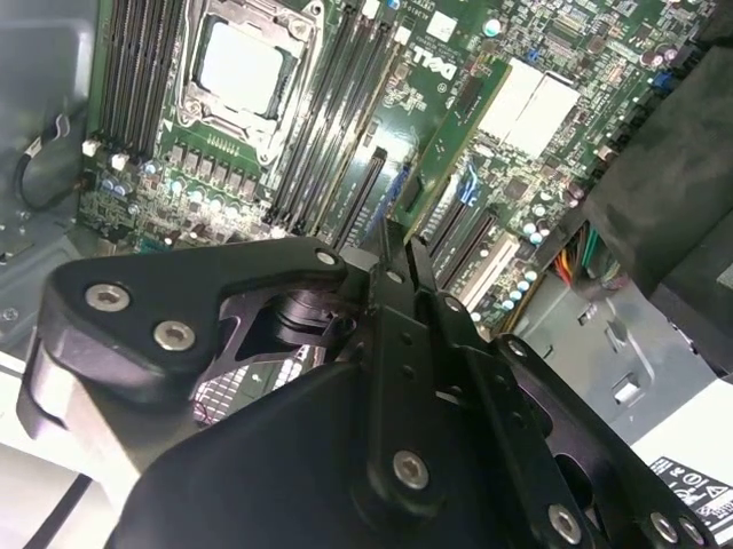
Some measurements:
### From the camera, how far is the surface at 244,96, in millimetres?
The surface at 244,96 sits about 273 mm away.

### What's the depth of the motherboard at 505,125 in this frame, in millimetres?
Around 260 mm.

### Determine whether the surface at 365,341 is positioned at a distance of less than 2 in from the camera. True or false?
False.

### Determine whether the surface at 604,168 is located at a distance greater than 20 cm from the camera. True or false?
True.

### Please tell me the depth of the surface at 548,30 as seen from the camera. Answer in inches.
The camera is 9.5 in from the surface at 548,30.

